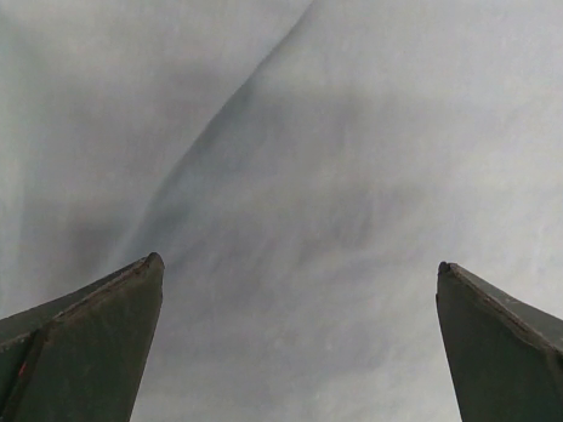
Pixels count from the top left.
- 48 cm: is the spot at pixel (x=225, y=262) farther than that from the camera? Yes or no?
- No
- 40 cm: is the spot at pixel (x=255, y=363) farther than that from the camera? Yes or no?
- No
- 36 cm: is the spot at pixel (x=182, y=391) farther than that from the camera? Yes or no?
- No
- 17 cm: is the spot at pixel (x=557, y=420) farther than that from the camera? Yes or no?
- No
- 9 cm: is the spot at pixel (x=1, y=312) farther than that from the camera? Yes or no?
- Yes
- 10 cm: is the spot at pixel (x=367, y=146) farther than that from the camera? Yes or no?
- Yes
